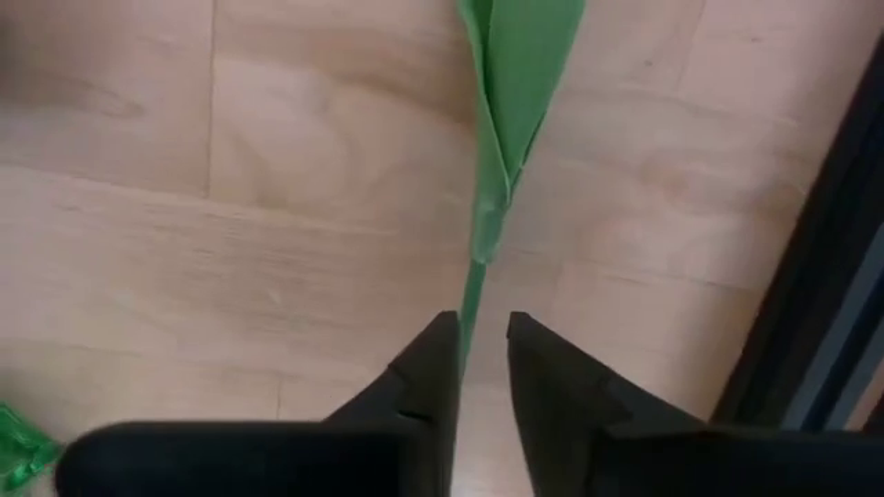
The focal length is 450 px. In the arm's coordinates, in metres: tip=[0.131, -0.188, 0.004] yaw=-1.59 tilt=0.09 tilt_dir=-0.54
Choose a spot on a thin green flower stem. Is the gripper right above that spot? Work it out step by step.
Thin green flower stem: at (468, 297)
Spot straight below the gripper: (482, 309)
Error right in the picture ≈ -0.003 m
Error up in the picture ≈ 0.004 m
Picture right, in the arm's axes = (cos(yaw), sin(yaw)) = (cos(-1.59), sin(-1.59)) = (-0.019, -1.000)
Picture up, in the arm's axes = (-sin(yaw), cos(yaw)) = (1.000, -0.019)
Move = error right × picture right + error up × picture up = -0.003 × (-0.019, -1.000) + 0.004 × (1.000, -0.019) = (0.004, 0.003) m
New position = tip + move = (0.131, -0.188) + (0.004, 0.003) = (0.135, -0.185) m
Distance to move = √(0.004² + 0.003²) = 0.005 m
Lined up (within 0.02 m)? 0.005 < 0.02, so yes
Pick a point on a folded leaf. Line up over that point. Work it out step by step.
Folded leaf: at (518, 69)
Spot straight below the gripper: (482, 309)
Error right in the picture ≈ 0.005 m
Error up in the picture ≈ 0.059 m
Picture right, in the arm's axes = (cos(yaw), sin(yaw)) = (cos(-1.59), sin(-1.59)) = (-0.019, -1.000)
Picture up, in the arm's axes = (-sin(yaw), cos(yaw)) = (1.000, -0.019)
Move = error right × picture right + error up × picture up = 0.005 × (-0.019, -1.000) + 0.059 × (1.000, -0.019) = (0.059, -0.006) m
New position = tip + move = (0.131, -0.188) + (0.059, -0.006) = (0.190, -0.194) m
Distance to move = √(0.059² + (-0.006)²) = 0.059 m
Lined up before moving (within 0.02 m)? 0.059 ≥ 0.02, so no
